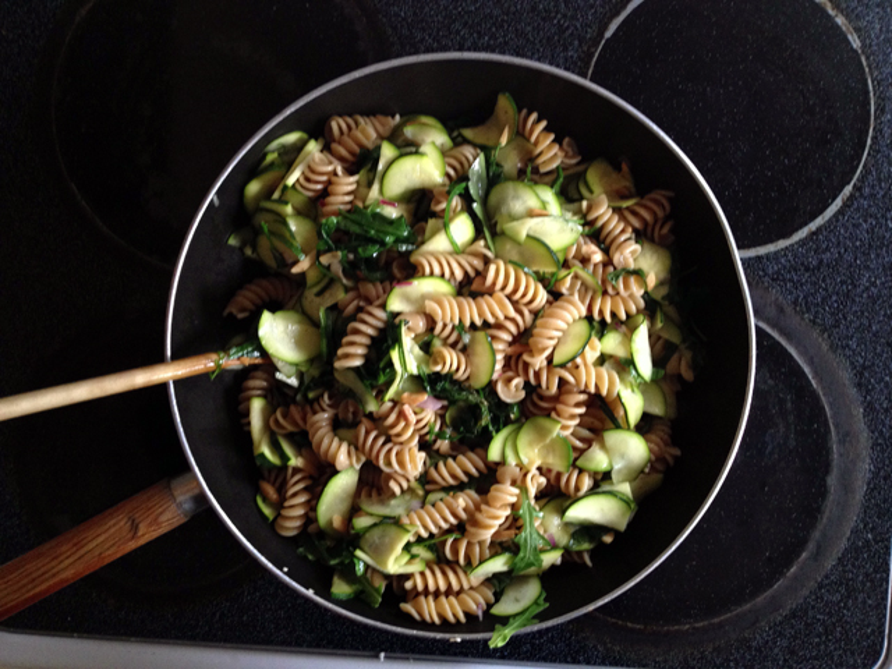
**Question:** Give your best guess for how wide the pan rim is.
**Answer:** ~11 inches.

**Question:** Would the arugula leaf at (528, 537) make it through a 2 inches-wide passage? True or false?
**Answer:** True.

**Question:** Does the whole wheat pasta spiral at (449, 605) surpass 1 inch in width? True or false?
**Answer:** False.

